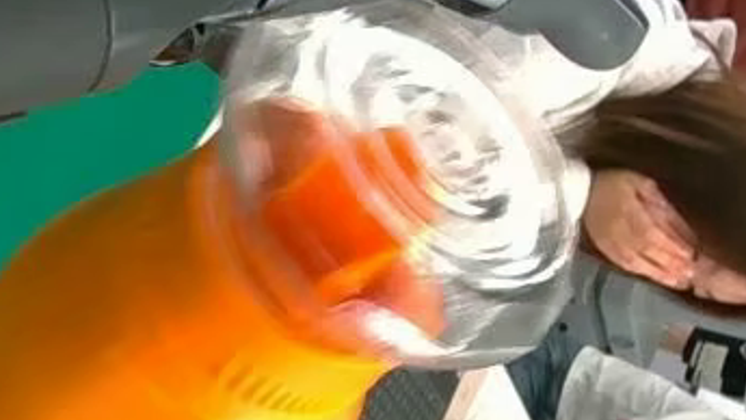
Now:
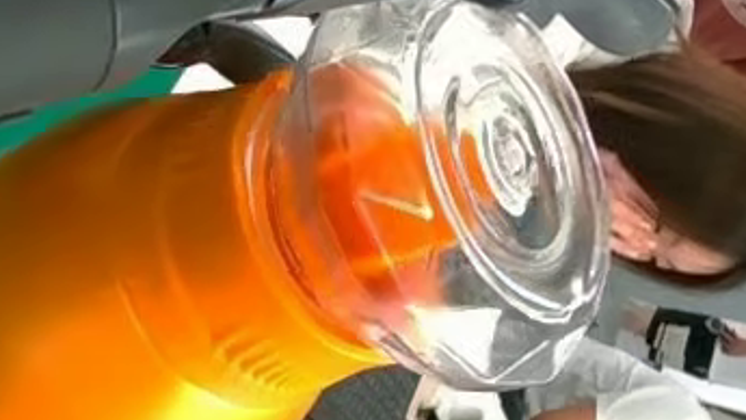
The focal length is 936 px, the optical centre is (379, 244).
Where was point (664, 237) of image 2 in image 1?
[702, 265]
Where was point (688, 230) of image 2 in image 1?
[726, 258]
